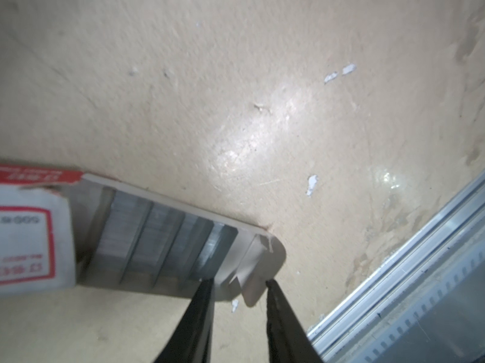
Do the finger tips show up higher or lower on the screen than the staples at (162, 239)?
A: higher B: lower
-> B
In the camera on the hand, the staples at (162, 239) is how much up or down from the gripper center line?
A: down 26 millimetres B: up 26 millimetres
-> B
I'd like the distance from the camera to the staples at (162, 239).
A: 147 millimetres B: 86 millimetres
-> B
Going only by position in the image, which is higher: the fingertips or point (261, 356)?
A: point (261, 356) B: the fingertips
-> B
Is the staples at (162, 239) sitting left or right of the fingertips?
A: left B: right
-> A
